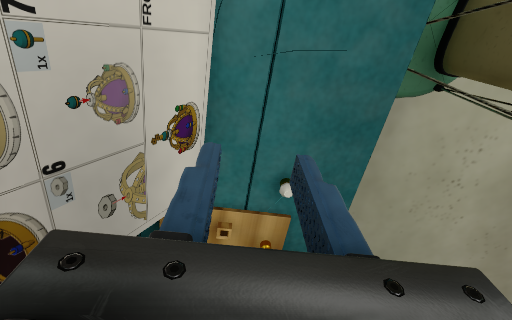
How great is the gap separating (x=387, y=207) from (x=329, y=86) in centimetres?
135.9

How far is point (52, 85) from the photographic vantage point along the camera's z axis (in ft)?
0.548

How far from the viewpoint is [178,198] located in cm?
9.7

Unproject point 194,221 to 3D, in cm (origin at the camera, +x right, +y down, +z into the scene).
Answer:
(-2.1, 2.1, 8.7)

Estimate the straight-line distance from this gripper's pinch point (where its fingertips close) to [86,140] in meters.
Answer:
0.139

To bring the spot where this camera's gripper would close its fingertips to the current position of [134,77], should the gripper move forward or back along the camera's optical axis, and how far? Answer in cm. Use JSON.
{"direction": "forward", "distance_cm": 6.5}

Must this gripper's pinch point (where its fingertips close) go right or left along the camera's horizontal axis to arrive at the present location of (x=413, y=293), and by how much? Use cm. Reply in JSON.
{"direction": "right", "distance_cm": 3.6}

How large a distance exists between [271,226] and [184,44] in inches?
11.20

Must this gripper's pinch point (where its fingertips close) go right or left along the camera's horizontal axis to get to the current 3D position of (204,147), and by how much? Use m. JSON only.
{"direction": "left", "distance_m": 0.027}

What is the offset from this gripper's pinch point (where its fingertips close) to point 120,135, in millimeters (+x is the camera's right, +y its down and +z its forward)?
(-117, -23, 73)

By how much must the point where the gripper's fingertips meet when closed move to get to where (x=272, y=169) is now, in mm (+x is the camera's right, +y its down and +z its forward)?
(23, 11, 220)

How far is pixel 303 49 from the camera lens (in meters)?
0.299

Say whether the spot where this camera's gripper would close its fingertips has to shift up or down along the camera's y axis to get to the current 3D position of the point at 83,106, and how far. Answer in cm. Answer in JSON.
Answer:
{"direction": "up", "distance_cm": 4.1}

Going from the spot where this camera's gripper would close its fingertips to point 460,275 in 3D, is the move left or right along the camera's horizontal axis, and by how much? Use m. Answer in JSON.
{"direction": "right", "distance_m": 0.053}

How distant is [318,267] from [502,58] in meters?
0.883

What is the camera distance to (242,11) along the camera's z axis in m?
0.279

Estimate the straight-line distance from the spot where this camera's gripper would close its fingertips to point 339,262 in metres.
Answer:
0.093

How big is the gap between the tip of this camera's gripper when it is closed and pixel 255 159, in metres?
0.213

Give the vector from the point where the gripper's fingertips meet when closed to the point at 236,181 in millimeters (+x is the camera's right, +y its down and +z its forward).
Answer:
(-29, 29, 228)

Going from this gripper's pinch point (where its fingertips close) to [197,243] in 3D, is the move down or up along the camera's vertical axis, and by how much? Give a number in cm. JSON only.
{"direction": "down", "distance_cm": 1.8}
